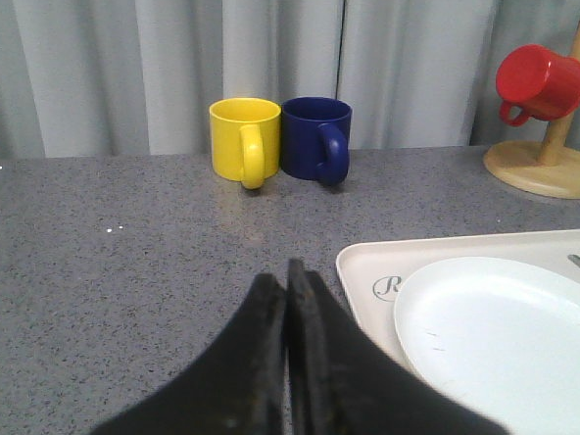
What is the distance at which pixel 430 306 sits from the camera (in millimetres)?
409

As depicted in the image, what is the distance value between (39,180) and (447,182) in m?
0.503

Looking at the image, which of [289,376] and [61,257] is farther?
[61,257]

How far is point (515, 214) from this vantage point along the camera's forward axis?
21.40 inches

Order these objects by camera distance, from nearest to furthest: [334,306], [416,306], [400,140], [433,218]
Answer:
[334,306]
[416,306]
[433,218]
[400,140]

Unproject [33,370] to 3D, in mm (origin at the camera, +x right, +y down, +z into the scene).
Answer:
(-182, 108, 347)

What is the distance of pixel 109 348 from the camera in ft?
1.200

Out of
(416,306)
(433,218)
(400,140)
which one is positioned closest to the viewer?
(416,306)

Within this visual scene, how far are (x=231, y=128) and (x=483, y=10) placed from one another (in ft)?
1.140

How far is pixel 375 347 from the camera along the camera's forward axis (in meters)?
0.084

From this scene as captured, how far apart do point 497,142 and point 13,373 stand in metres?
0.670

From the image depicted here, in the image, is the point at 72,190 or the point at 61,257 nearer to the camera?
the point at 61,257

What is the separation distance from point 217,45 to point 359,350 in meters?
0.589

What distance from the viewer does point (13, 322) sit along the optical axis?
38.5cm

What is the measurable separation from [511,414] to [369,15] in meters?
0.460

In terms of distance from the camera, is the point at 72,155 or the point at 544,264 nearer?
the point at 544,264

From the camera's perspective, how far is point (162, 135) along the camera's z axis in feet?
2.119

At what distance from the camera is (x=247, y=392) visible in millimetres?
68

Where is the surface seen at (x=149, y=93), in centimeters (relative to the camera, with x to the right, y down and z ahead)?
(-18.1, -15.9, 61.1)

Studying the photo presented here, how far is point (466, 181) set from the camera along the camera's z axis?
1.996 feet

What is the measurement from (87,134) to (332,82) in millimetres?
335

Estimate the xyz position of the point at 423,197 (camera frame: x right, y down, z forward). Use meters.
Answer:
(0.159, -0.024, 0.573)

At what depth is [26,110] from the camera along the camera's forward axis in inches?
25.03
